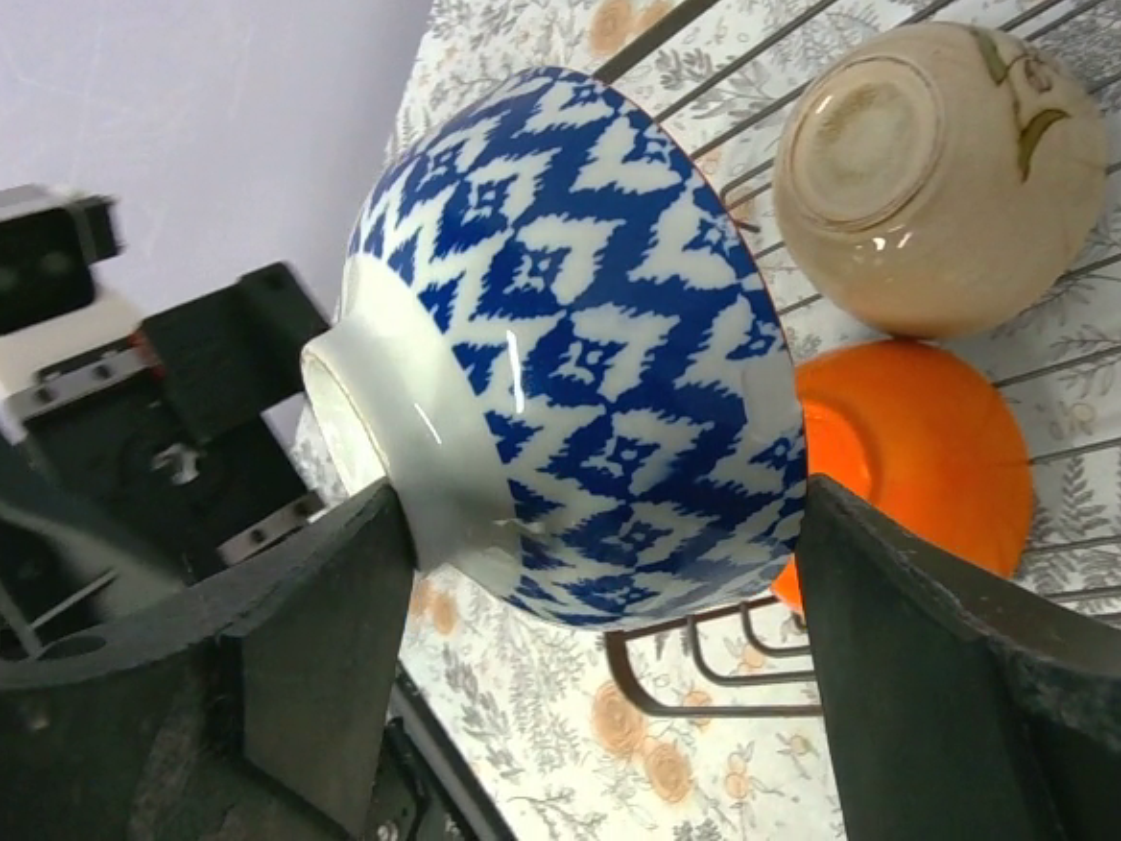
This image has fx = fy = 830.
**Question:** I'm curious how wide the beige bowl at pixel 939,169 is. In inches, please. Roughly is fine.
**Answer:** Roughly 4 inches.

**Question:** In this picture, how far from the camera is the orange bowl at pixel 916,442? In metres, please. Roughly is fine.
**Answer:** It's 0.27 metres away.

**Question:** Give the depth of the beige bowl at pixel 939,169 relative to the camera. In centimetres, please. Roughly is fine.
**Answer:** The beige bowl at pixel 939,169 sits about 26 centimetres away.

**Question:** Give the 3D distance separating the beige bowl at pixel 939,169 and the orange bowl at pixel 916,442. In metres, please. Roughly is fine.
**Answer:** About 0.09 metres apart.

